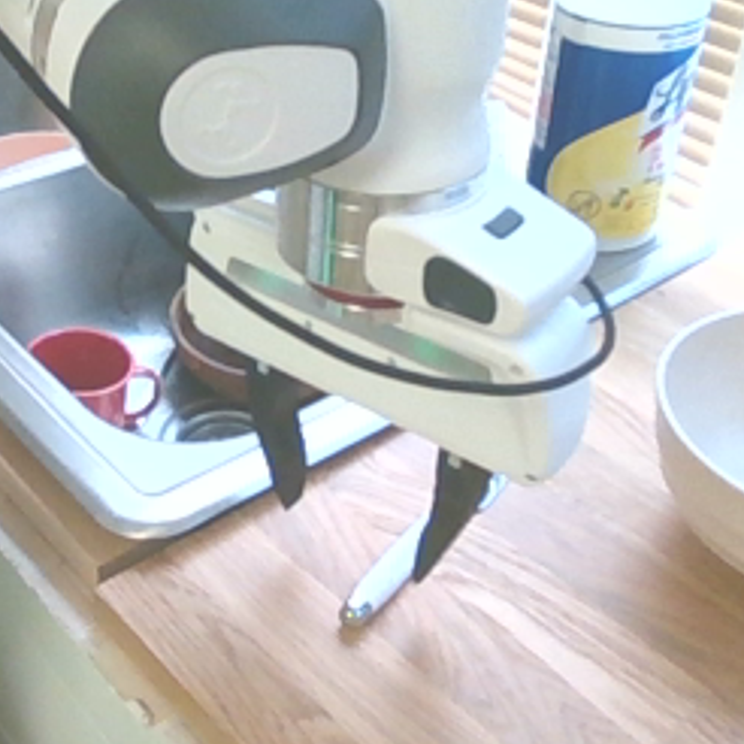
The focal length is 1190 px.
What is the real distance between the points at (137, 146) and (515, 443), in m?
0.205
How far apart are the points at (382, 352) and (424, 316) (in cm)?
4.4
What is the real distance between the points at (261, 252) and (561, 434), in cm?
15.2
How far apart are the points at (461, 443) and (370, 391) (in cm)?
4.7
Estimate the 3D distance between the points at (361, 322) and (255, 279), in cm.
6.0
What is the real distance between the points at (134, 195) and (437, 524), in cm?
23.5
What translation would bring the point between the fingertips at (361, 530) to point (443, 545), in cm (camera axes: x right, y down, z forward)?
3.2, -0.1, -5.3
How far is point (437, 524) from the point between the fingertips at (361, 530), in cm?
6.5
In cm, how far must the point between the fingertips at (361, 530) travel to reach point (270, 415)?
7.6
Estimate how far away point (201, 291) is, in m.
0.578
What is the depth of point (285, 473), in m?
0.611
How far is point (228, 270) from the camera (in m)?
0.560
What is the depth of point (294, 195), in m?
0.472
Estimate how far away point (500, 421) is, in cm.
48.7
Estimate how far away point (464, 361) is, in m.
0.489
